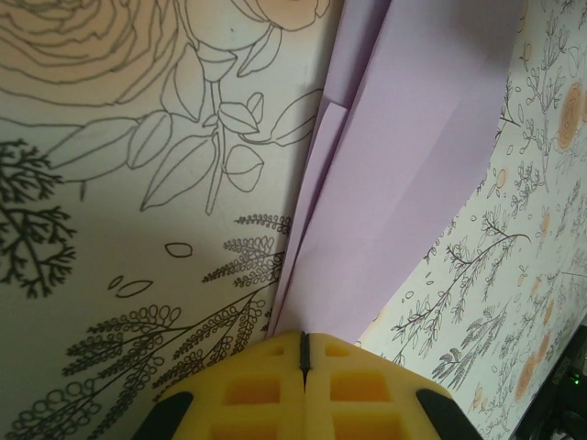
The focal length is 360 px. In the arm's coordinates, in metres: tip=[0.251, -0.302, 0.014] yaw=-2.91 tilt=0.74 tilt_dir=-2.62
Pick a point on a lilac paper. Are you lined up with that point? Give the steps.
Lilac paper: at (415, 151)
Where the gripper would land if lowered straight down: (297, 347)
Error right in the picture ~ 0.033 m
Error up in the picture ~ 0.050 m
Picture right, in the arm's axes = (cos(yaw), sin(yaw)) = (cos(-2.91), sin(-2.91)) = (-0.973, -0.230)
Picture up, in the arm's axes = (-sin(yaw), cos(yaw)) = (0.230, -0.973)
Move = error right * picture right + error up * picture up = 0.033 * (-0.973, -0.230) + 0.050 * (0.230, -0.973) = (-0.021, -0.056) m
Goal = tip + move = (0.251, -0.302) + (-0.021, -0.056) = (0.230, -0.358) m
Length of the move = sqrt((-0.021)**2 + (-0.056)**2) = 0.060 m
Lined up (within 0.02 m)? 0.060 >= 0.02, so no
